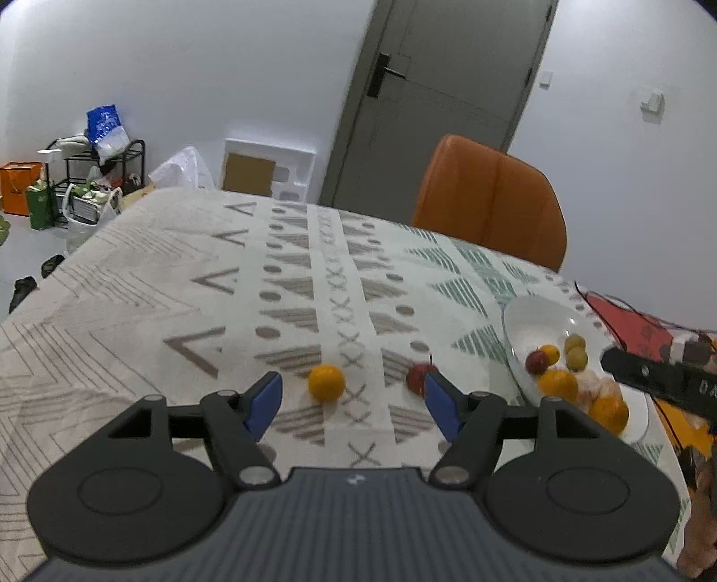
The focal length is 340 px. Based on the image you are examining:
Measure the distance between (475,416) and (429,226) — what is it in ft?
2.04

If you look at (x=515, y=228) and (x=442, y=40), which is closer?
(x=515, y=228)

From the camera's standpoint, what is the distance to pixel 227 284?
277 mm

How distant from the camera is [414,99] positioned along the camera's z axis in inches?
54.73

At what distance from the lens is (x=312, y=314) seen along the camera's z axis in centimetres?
27.4

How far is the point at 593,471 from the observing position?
0.165ft

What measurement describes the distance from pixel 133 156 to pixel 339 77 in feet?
3.61

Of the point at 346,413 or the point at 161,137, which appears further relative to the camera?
the point at 161,137

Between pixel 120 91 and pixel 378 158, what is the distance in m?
1.46

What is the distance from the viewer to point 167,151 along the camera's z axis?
141.6cm

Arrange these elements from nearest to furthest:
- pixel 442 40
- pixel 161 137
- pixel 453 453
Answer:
pixel 453 453 < pixel 442 40 < pixel 161 137

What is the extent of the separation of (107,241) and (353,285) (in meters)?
0.27

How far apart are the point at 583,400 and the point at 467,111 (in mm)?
1612

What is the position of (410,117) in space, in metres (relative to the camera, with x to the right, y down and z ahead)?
(0.270, -0.887, 1.448)

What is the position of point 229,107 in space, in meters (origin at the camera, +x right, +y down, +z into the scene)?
(-0.608, -0.929, 1.339)

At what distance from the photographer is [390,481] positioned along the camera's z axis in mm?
57

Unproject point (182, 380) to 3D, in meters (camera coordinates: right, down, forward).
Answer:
(-0.111, 0.052, 0.188)

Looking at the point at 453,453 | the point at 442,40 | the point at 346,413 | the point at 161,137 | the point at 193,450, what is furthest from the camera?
the point at 161,137

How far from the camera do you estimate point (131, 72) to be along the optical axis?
1.12 m

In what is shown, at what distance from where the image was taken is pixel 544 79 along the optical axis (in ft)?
3.99

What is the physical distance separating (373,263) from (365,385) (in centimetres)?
16.9

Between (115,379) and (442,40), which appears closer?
(115,379)

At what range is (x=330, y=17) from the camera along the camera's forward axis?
3.677 ft
